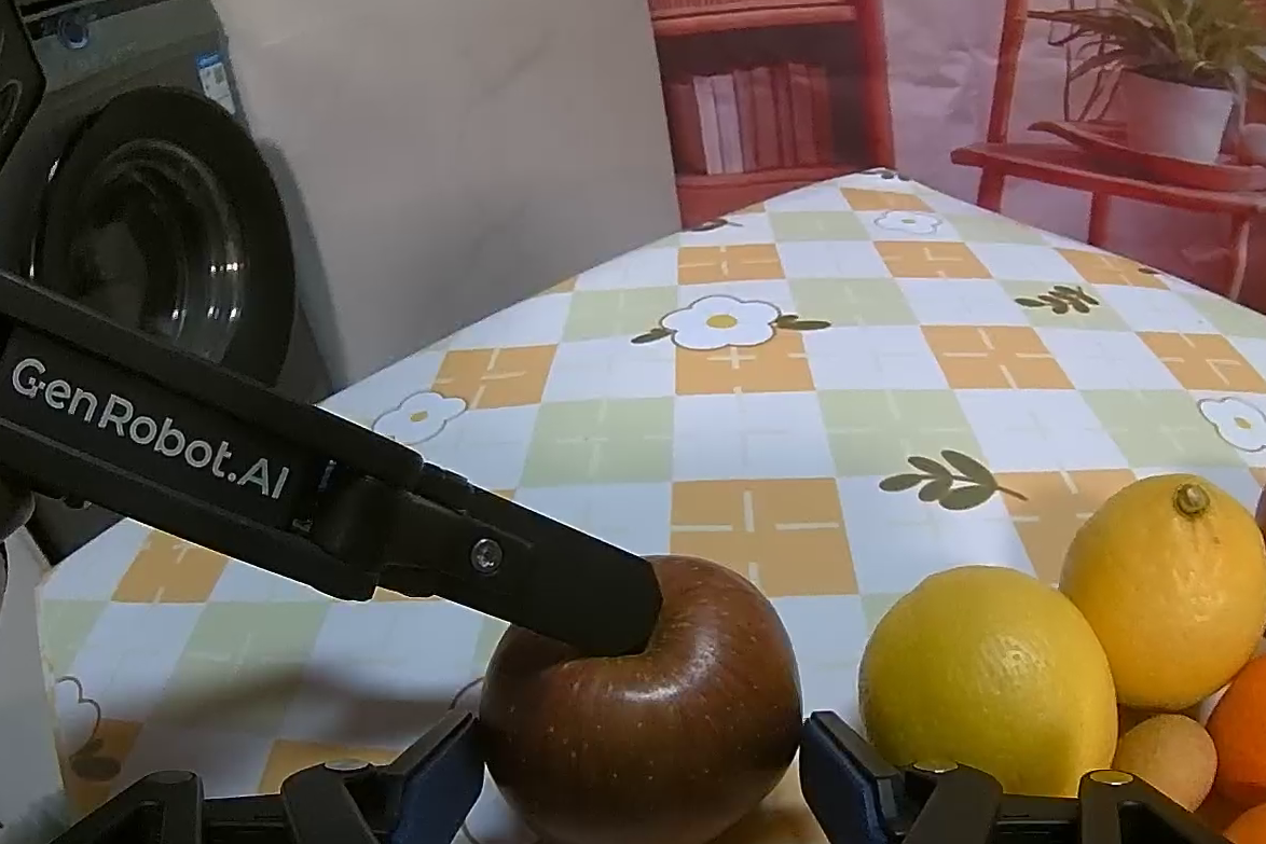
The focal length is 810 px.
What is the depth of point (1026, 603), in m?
0.14
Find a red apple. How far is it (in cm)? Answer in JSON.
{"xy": [628, 761], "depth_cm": 12.1}
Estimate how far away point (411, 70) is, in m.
0.94
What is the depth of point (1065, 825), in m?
0.08
